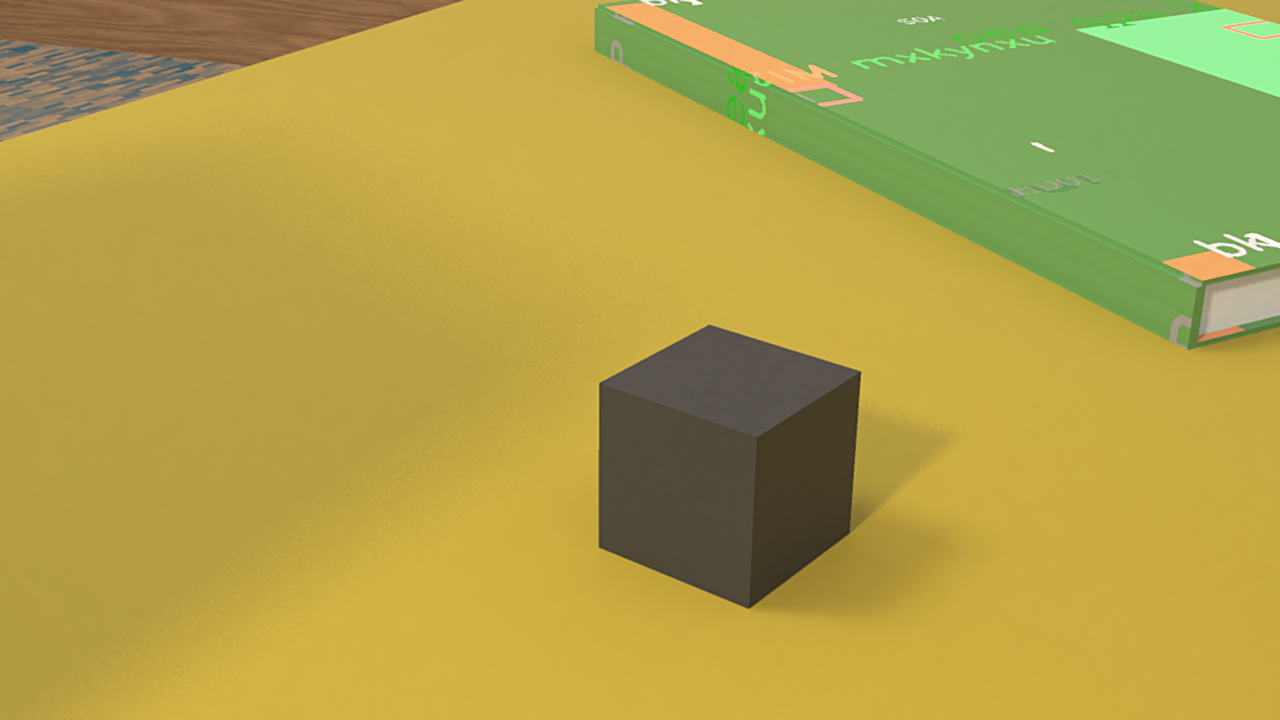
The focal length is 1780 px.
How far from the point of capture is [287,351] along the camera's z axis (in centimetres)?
28.0

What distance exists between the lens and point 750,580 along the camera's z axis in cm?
21.2

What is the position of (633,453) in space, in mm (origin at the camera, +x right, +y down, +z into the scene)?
(-1, 11, 217)

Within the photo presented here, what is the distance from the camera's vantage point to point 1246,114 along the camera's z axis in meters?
0.36

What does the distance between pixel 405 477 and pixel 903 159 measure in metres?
0.14

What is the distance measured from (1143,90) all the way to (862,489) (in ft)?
0.57

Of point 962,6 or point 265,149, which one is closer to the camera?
point 265,149

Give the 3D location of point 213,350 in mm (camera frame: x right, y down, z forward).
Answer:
(-67, -1, 280)

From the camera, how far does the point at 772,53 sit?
402 millimetres

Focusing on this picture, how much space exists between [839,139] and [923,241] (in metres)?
0.04

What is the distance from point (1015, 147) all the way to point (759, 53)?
81 mm

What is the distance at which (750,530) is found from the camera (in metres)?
0.21

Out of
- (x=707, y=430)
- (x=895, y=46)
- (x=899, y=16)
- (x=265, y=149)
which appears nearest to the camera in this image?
(x=707, y=430)

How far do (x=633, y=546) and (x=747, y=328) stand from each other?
76mm

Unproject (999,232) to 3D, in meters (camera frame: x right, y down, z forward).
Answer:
(0.065, -0.023, 0.321)

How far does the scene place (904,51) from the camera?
1.331 ft

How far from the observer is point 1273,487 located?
0.24 m

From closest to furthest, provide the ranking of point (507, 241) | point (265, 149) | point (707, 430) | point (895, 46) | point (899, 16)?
1. point (707, 430)
2. point (507, 241)
3. point (265, 149)
4. point (895, 46)
5. point (899, 16)

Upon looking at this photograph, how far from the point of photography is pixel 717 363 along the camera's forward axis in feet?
0.73

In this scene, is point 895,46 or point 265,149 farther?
point 895,46

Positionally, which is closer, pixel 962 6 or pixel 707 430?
pixel 707 430

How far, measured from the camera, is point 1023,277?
0.31 m

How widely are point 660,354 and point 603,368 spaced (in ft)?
0.17
